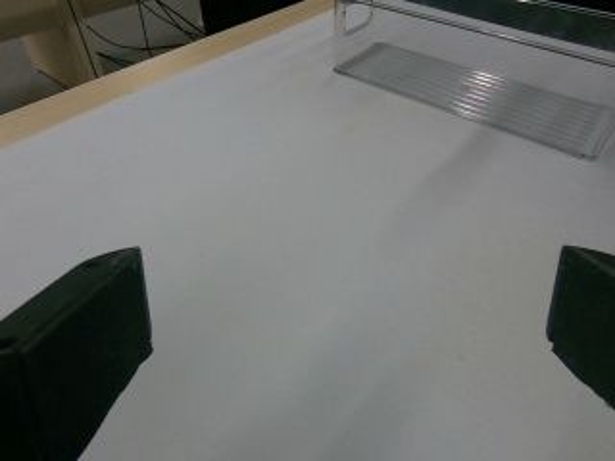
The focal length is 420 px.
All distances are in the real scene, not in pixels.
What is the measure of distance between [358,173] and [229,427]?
0.640ft

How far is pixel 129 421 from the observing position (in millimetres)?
183

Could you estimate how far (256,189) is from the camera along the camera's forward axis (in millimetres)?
297

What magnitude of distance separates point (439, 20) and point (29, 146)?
34.2 cm

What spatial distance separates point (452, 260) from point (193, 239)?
0.160 m

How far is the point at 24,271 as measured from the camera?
243 mm

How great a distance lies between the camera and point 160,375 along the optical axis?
0.199m

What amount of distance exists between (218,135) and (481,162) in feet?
0.695

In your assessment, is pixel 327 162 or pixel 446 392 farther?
pixel 327 162

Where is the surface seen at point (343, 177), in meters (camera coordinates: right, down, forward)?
(0.026, -0.039, 0.307)

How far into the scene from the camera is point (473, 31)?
0.326 metres

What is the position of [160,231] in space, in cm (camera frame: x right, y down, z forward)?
(-9.3, 0.1, 26.7)

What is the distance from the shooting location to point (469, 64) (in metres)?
0.367

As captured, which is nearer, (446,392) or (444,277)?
(446,392)

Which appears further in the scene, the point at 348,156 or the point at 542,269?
the point at 348,156

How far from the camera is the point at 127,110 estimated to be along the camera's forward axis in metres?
0.374

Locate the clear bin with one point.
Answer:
(502, 66)

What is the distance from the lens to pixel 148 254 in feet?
0.830
